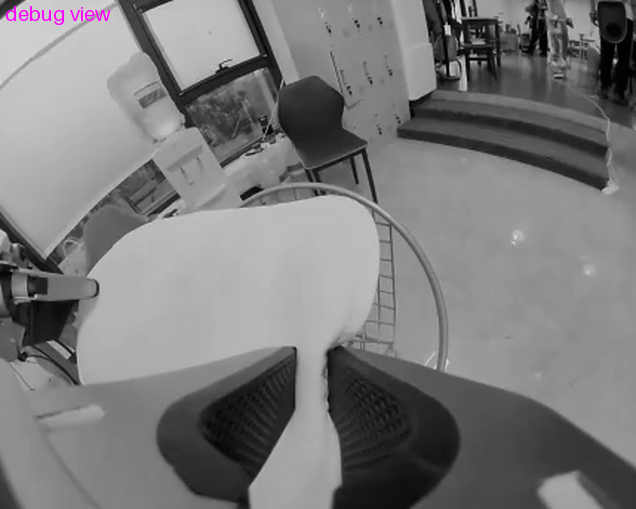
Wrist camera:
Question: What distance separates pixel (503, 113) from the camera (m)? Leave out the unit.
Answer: 1.38

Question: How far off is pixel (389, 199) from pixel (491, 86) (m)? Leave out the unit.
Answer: 1.96

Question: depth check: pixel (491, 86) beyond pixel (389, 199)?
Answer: Yes

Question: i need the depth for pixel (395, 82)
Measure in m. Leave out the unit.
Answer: 1.60

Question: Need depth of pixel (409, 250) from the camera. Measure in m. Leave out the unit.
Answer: 1.12

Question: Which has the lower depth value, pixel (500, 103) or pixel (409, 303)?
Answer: pixel (409, 303)

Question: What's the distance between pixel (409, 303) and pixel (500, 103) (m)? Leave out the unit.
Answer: 2.11

